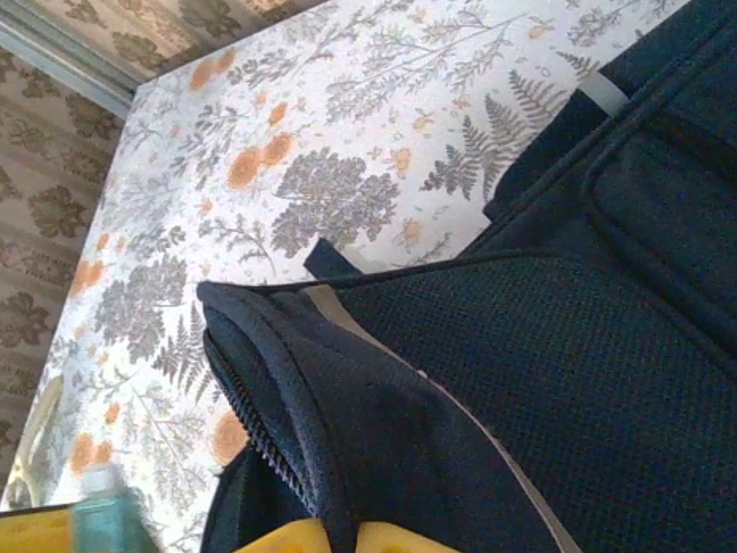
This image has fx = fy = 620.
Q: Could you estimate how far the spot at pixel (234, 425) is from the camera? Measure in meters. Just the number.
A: 0.437
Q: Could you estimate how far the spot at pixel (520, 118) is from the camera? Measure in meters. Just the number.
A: 0.376
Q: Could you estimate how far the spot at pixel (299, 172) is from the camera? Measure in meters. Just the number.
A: 0.495
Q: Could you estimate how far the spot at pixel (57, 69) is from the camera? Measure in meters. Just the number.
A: 0.747
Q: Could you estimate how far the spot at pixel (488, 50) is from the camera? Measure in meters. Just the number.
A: 0.412
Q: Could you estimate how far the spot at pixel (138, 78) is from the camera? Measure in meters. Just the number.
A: 0.803
